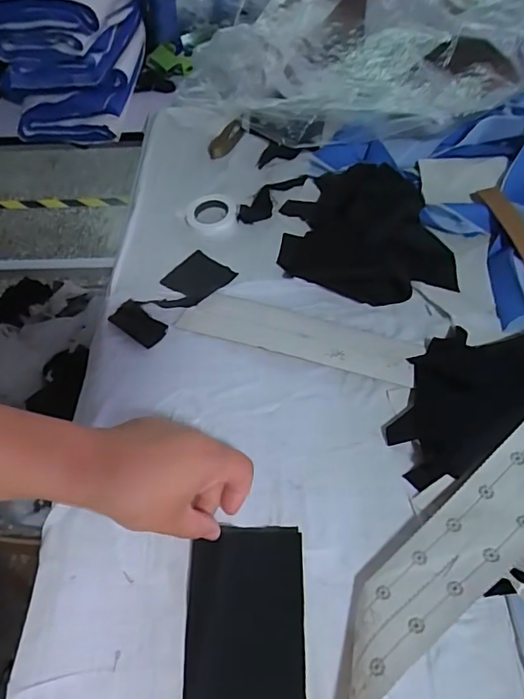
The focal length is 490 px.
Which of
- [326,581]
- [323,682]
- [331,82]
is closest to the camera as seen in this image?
[323,682]

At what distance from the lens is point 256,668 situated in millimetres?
336

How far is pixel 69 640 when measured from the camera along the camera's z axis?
0.339 m

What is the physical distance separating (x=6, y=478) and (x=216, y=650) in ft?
0.618

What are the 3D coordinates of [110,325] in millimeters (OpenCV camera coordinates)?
(-150, -24, 491)

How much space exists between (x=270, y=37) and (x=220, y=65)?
91 millimetres

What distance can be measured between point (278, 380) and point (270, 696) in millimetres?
234

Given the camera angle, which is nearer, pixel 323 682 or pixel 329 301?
pixel 323 682

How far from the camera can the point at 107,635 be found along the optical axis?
13.48 inches

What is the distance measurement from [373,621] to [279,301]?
0.291m

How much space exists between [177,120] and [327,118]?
21.7cm

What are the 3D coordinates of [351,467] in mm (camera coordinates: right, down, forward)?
(72, 96, 402)

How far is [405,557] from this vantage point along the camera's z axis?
340 mm

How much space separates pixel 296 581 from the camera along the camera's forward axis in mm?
361

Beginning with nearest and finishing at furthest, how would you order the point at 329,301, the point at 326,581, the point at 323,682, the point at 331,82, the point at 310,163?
the point at 323,682 < the point at 326,581 < the point at 329,301 < the point at 310,163 < the point at 331,82

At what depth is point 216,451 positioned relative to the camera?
328 mm

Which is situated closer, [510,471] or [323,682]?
[323,682]

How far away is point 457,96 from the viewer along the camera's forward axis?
67.7cm

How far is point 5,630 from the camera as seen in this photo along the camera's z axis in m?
1.107

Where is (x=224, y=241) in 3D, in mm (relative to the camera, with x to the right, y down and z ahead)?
(-42, -120, 551)

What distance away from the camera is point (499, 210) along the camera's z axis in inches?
20.73

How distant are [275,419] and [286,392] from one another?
27 millimetres

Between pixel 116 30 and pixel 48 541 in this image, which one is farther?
pixel 116 30
